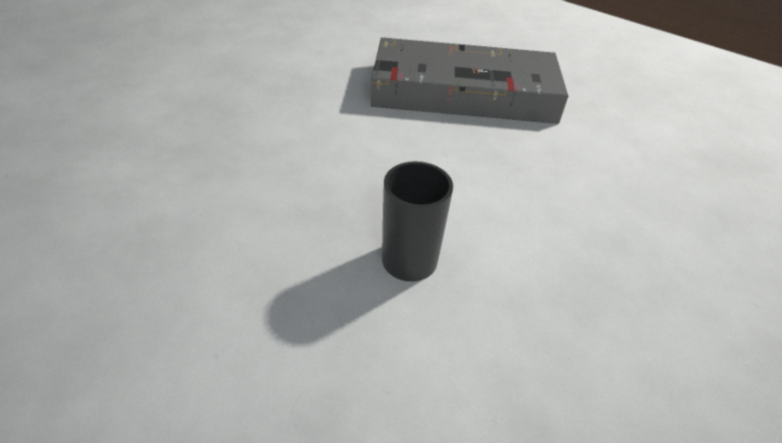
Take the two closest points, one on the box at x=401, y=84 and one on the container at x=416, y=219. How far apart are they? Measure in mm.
142
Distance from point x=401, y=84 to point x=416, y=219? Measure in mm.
181
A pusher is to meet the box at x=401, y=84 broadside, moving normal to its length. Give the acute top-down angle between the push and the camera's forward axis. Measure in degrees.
5
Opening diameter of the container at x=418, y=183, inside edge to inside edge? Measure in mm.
32
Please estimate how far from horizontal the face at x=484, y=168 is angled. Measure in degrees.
0
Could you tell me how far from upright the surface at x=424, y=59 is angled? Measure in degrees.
90
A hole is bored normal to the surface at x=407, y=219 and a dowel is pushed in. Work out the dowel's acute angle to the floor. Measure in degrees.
1
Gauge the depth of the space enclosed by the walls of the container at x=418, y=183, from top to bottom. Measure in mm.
57
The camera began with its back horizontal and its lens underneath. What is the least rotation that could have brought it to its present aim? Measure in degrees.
44
